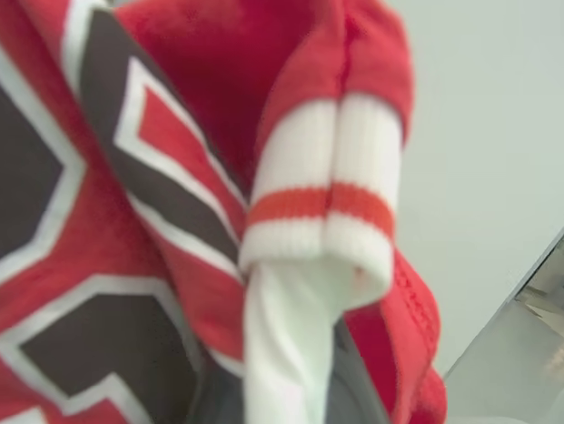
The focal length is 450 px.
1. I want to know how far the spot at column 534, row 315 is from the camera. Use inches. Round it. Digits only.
130
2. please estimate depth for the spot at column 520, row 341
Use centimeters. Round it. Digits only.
267
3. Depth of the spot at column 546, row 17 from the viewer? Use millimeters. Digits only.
686
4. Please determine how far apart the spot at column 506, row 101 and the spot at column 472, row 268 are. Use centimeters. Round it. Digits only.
35
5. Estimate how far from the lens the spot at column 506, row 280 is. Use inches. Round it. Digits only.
39
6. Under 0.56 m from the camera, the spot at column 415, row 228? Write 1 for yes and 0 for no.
0
